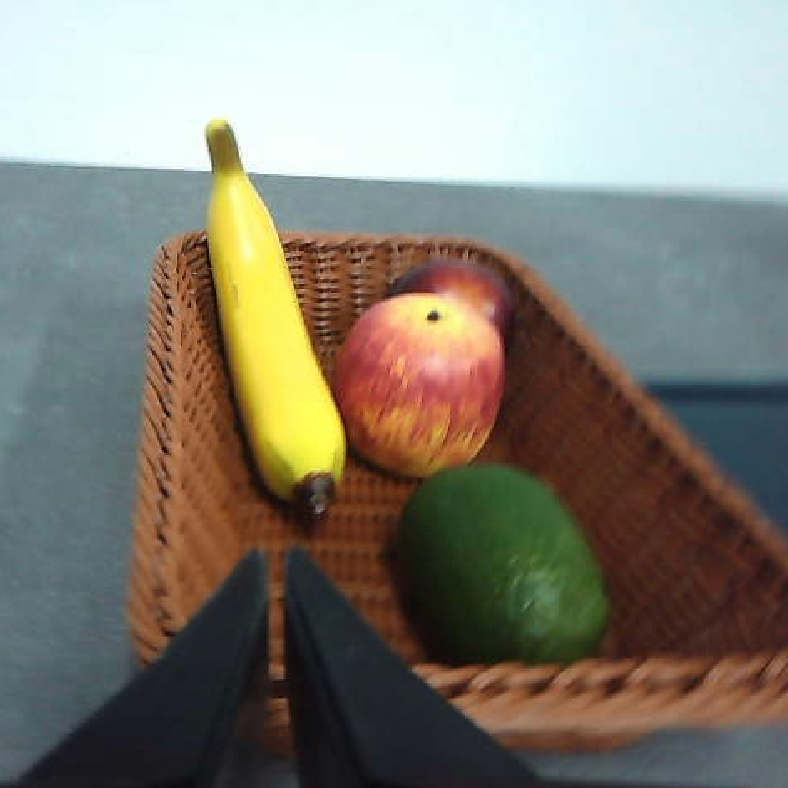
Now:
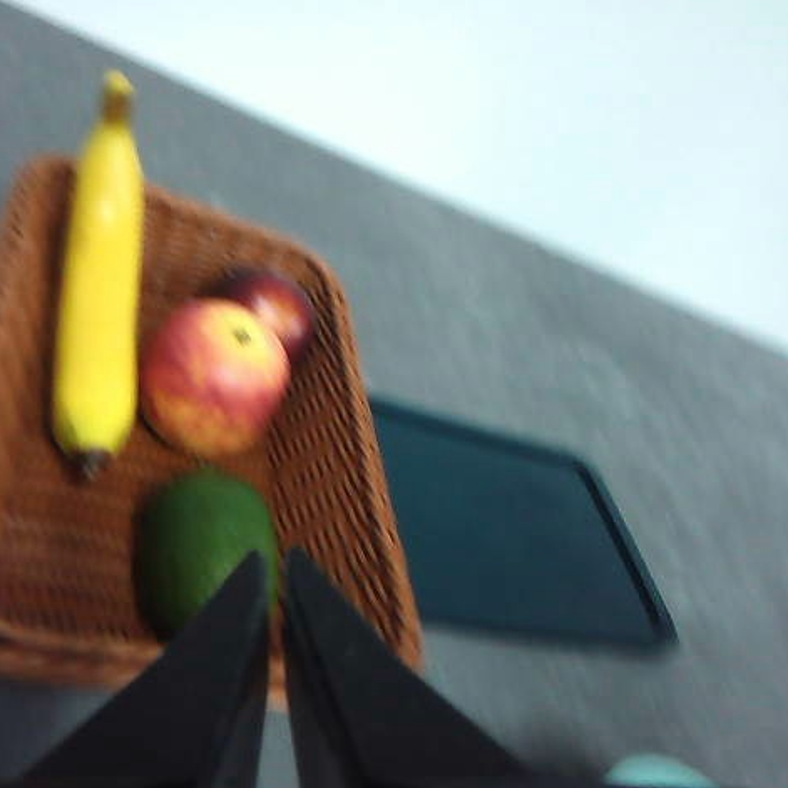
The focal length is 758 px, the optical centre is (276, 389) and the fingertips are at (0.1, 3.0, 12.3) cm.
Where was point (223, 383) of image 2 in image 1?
[433, 369]
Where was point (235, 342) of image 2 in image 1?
[429, 323]
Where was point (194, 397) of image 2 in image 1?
[406, 396]
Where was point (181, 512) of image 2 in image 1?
[441, 511]
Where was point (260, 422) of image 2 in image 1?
[489, 410]
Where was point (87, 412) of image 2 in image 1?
[295, 440]
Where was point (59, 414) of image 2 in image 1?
[265, 456]
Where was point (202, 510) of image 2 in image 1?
[467, 499]
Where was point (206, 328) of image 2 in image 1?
[393, 320]
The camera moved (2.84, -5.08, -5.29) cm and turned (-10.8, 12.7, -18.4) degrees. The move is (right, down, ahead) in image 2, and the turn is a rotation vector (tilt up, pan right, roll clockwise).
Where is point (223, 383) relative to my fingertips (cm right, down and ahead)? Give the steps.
Match in image 1: (433, 369)
Lens distortion: small
Without the rotation = (433, 369) rotated by (10.8, -12.7, 18.4) degrees = (288, 252)
Shift in y = 252 - 383 = -131 px
Pixels from centre = 252 - 389 = -137 px
Depth = (focal length · move down - pixels from centre · move ahead) / shift = (758 · (-5.08) - (-137) · (-5.29)) / (-131) = (-3850.64 - 724.73) / (-131) = -4575.37 / (-131) = 34.9 cm
Right of the camera = (x - centre x) · depth / focal length = (223 - 276) · 34.9 / 758 = -2.4 cm
Down from the camera = (y - centre y) · depth / focal length = (383 - 389) · 34.9 / 758 = -0.3 cm
Offset = (right, down, depth) - fingertips = (-2.4, -0.3, 34.9) - (0.1, 3.0, 12.3) = (-2.5, -3.3, 22.6) cm
Between the fingers? no
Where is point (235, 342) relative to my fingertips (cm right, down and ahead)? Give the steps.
Match in image 1: (429, 323)
Lens distortion: small
Without the rotation = (429, 323) rotated by (10.8, -12.7, 18.4) degrees = (299, 206)
Shift in y = 206 - 342 = -136 px
Pixels from centre = 206 - 389 = -183 px
Depth = (focal length · move down - pixels from centre · move ahead) / shift = (758 · (-5.08) - (-183) · (-5.29)) / (-136) = (-3850.64 - 968.07) / (-136) = -4818.71 / (-136) = 35.4 cm
Right of the camera = (x - centre x) · depth / focal length = (235 - 276) · 35.4 / 758 = -1.9 cm
Down from the camera = (y - centre y) · depth / focal length = (342 - 389) · 35.4 / 758 = -2.2 cm
Offset = (right, down, depth) - fingertips = (-1.9, -2.2, 35.4) - (0.1, 3.0, 12.3) = (-2.0, -5.2, 23.1) cm
Between the fingers? no
